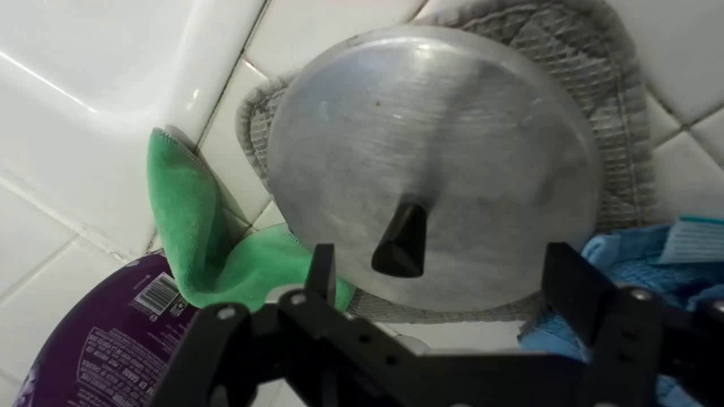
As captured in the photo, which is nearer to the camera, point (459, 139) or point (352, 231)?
point (459, 139)

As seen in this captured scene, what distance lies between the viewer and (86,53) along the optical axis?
0.24 meters

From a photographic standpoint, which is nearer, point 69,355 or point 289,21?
point 289,21

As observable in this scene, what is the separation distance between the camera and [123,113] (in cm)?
26.2

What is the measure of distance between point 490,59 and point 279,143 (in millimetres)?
99

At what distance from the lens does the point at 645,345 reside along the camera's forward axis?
8.9cm

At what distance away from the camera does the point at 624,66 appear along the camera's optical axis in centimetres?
15.1

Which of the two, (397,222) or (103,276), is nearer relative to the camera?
(397,222)

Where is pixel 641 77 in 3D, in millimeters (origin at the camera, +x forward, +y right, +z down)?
(153, 101, -48)

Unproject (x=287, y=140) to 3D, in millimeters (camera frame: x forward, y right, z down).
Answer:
(191, -36, -31)

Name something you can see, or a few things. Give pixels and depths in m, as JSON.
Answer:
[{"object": "green cloth", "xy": [189, 225], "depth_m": 0.240}, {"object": "lid", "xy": [453, 130], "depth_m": 0.162}, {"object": "counter", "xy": [685, 176], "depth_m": 0.175}, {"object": "grey mat", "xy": [599, 96], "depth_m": 0.159}, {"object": "purple bottle", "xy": [119, 334], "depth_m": 0.271}, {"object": "blue cloth", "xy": [639, 249], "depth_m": 0.185}]

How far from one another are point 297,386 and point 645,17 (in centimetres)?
16.9

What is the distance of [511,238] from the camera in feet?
0.61

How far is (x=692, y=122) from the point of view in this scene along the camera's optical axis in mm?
162

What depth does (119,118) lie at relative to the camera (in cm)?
26.5

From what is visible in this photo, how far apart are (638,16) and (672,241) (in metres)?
0.09

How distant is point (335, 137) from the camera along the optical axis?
0.592 ft

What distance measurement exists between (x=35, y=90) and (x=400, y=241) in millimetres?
269
